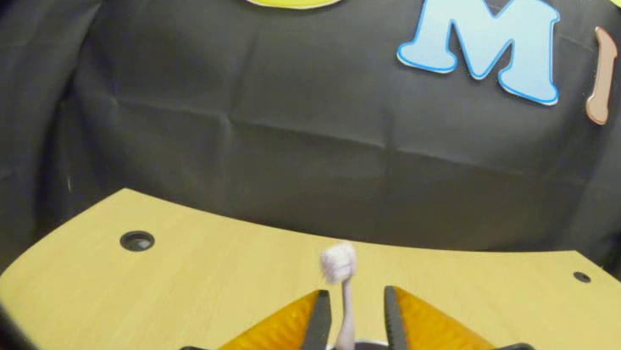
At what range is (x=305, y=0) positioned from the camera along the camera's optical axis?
41.5cm

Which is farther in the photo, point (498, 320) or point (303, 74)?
point (303, 74)

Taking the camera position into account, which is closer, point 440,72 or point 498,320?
point 498,320

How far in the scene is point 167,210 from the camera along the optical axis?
491mm

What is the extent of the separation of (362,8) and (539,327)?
698mm

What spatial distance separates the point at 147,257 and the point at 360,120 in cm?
44.0

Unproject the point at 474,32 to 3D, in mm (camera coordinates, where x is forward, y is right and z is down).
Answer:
(391, 311, -322)

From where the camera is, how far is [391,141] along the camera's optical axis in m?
0.479

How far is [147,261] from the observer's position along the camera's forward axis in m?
0.325

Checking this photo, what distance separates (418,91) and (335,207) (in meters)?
0.297

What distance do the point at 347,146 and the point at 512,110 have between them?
14.37 inches

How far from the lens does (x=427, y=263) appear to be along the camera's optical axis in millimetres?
441

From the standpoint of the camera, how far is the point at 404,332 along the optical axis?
8.5 cm

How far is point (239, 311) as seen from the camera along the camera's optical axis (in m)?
0.279

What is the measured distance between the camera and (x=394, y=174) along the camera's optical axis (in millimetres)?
494

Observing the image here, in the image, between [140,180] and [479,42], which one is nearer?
[479,42]

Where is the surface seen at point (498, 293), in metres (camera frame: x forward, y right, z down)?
(0.331, 0.302, 0.233)
